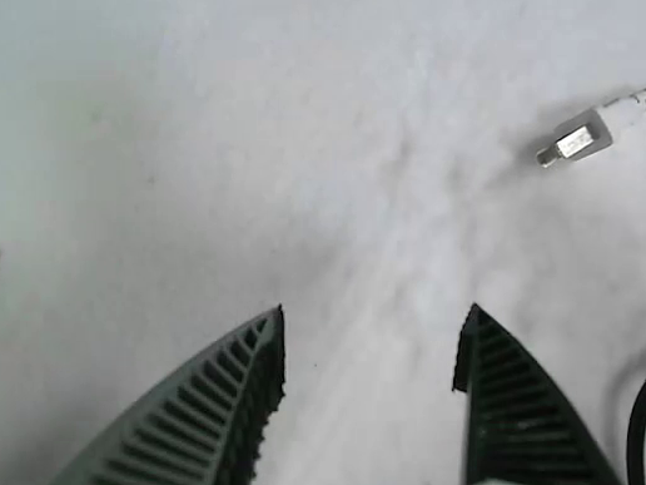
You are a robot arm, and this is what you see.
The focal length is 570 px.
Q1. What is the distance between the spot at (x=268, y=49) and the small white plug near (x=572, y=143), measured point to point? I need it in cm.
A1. 10.0 cm

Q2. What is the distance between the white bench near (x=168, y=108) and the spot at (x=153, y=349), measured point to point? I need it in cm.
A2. 7.7 cm

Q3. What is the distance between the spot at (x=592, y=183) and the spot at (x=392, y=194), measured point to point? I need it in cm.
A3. 6.1 cm

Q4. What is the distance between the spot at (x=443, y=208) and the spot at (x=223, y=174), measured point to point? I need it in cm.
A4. 6.9 cm

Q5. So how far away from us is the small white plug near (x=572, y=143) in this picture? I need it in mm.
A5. 165 mm

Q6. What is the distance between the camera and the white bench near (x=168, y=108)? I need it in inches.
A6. 7.3 in

